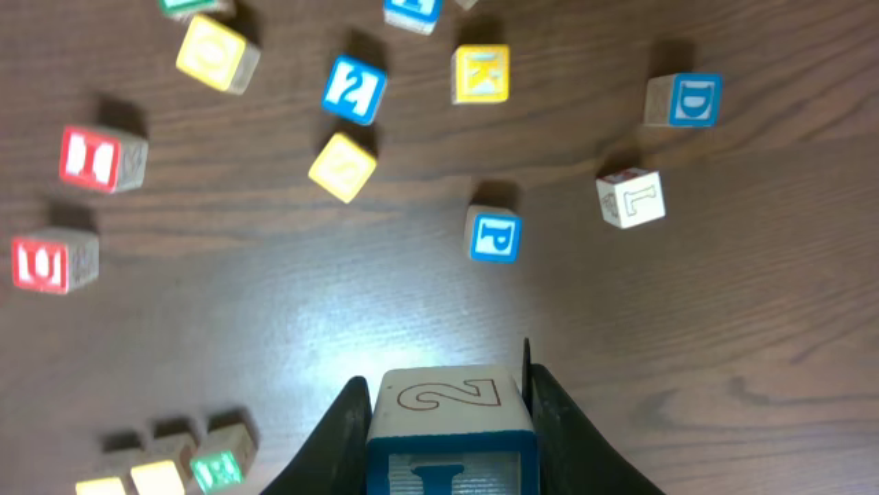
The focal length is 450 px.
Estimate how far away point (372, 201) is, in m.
0.302
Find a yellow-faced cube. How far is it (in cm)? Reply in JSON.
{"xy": [344, 167], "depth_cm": 26.5}
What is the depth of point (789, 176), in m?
0.322
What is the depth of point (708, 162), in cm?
31.5
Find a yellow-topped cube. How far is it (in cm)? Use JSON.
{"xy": [217, 57], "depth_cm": 24.3}
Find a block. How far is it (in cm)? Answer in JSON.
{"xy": [681, 105], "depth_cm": 27.1}
